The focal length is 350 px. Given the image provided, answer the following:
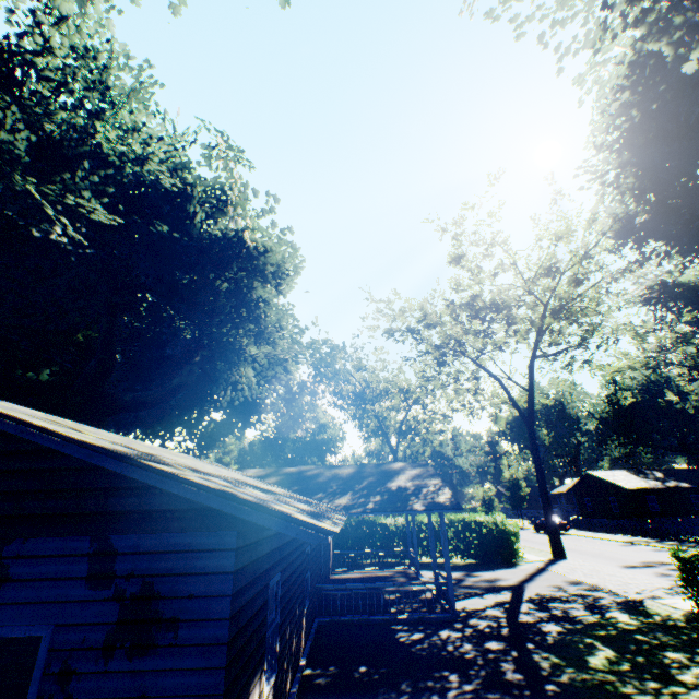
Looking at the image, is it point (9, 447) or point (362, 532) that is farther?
point (362, 532)

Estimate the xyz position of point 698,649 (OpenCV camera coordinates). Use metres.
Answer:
(9.36, 8.04, 9.38)

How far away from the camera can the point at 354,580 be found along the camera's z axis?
1873cm

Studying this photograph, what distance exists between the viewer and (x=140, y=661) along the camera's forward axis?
13.2ft

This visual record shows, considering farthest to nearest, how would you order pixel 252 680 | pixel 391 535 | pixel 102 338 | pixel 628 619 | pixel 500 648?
pixel 391 535 > pixel 102 338 > pixel 628 619 > pixel 500 648 > pixel 252 680

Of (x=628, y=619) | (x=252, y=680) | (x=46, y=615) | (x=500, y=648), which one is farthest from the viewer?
(x=628, y=619)

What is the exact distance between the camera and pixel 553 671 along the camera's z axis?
27.8 ft

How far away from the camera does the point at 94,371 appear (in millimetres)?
18156

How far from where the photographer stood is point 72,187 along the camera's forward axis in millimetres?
12523

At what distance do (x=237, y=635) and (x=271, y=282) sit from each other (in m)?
17.4

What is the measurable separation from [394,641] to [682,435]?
6777cm

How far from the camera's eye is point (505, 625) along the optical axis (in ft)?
38.3

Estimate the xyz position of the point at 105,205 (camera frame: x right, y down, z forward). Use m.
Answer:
(-10.54, -6.20, 15.09)

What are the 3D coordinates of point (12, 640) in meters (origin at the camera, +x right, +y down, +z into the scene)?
(-11.14, 9.62, 11.55)

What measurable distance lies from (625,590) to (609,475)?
35.3 metres

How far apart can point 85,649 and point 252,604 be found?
1.97 metres

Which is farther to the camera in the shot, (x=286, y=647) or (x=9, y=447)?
(x=286, y=647)

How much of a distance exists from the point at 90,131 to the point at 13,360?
11350mm

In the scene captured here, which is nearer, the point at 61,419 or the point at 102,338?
the point at 61,419

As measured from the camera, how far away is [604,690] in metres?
7.55

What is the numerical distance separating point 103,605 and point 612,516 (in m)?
54.2

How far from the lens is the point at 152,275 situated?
50.3 ft

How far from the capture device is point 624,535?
113 ft
